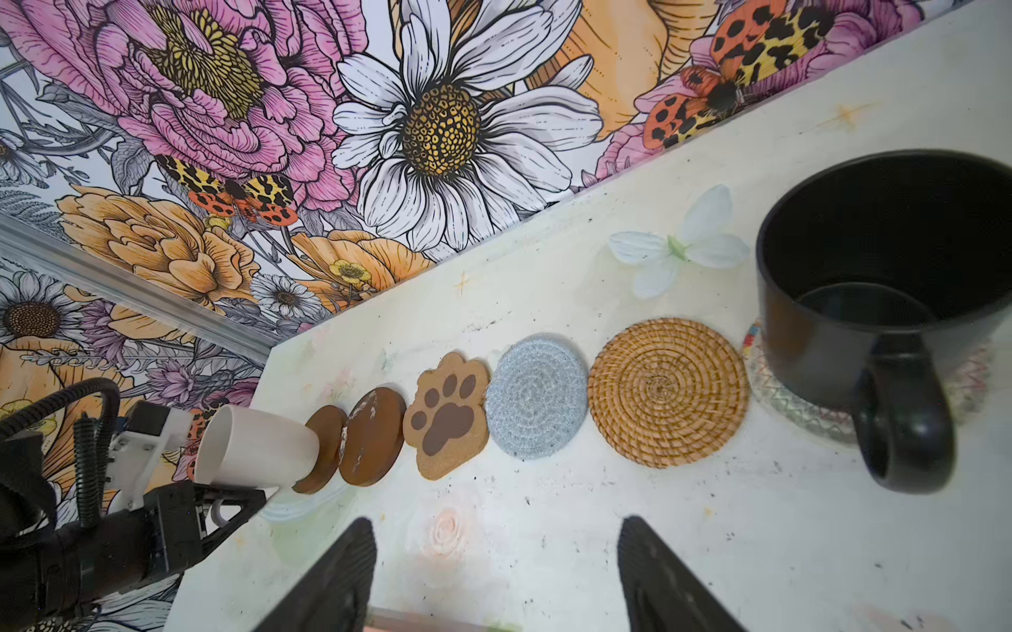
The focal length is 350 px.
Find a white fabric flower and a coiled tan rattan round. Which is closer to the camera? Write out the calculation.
White fabric flower: pixel (461, 161), depth ~ 40.9 cm
Coiled tan rattan round: pixel (669, 380), depth ~ 25.8 cm
Comparison: 25.8 < 40.9
Closer to the camera: coiled tan rattan round
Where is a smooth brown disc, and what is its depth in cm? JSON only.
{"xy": [374, 440], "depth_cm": 41.2}
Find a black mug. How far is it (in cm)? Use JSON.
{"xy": [883, 255], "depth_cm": 18.1}
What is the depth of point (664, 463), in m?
0.23
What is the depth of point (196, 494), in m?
0.33
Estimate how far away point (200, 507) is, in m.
0.32
